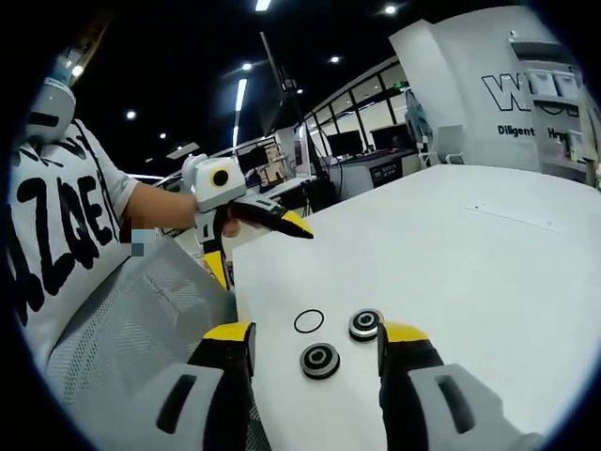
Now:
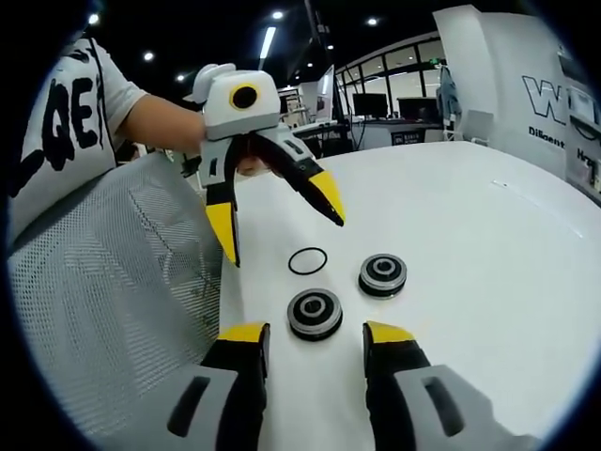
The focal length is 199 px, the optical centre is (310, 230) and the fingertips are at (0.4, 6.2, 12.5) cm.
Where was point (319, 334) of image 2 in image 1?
[324, 374]
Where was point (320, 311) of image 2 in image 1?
[323, 359]
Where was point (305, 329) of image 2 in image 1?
[314, 371]
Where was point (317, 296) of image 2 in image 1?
[320, 348]
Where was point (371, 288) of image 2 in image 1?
[360, 337]
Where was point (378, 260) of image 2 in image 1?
[363, 315]
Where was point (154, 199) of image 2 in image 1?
[168, 279]
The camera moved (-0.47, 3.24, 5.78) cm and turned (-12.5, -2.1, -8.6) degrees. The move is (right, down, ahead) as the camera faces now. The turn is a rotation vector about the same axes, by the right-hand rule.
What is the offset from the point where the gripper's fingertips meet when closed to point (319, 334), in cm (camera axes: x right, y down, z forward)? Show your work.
In image 1: (324, 374)
Lens distortion: too large to triangulate
Depth by eye ≈ 13.1 cm
Right of the camera ≈ 0.7 cm
Down from the camera ≈ 7.6 cm
Offset = (right, down, depth) - fingertips = (0.7, 7.6, 13.1) - (0.4, 6.2, 12.5) = (0.3, 1.4, 0.6) cm
Between the fingers? maybe
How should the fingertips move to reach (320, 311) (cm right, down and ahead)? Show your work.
In image 1: (323, 359)
Lens distortion: too large to triangulate
Depth by eye ≈ 14.0 cm
Right of the camera ≈ 0.8 cm
Down from the camera ≈ 6.0 cm
Offset = (right, down, depth) - fingertips = (0.8, 6.0, 14.0) - (0.4, 6.2, 12.5) = (0.4, -0.2, 1.5) cm
Between the fingers? maybe
